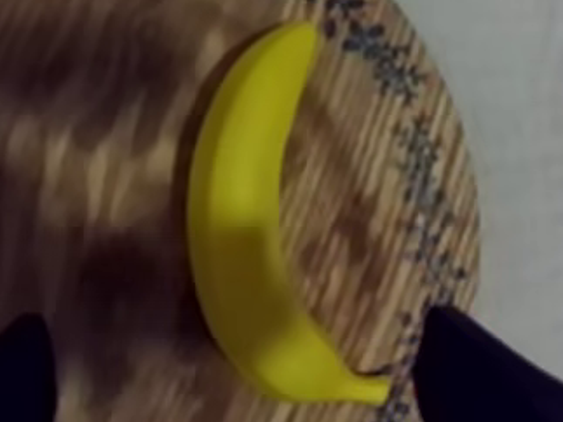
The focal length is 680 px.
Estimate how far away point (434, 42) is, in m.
0.305
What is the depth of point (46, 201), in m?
0.274
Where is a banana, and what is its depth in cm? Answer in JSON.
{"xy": [281, 354], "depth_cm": 25.2}
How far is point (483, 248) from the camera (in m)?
0.297
